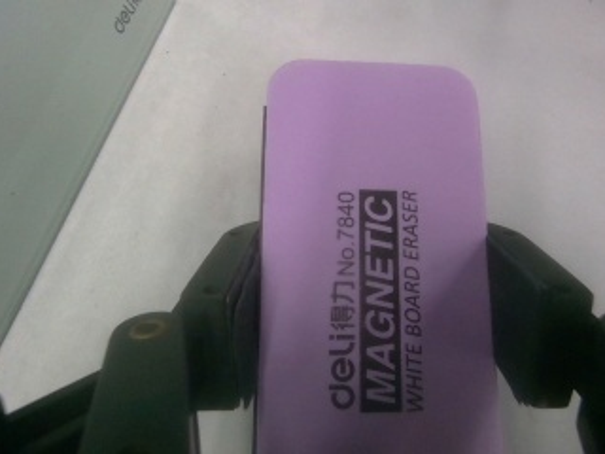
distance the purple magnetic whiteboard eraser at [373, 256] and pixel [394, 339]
1.6 cm

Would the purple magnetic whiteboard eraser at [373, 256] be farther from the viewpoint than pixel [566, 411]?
no

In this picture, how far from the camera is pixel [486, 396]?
7.2 cm

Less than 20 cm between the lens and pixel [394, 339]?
yes

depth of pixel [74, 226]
13.4 cm

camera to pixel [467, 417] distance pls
7.1 cm

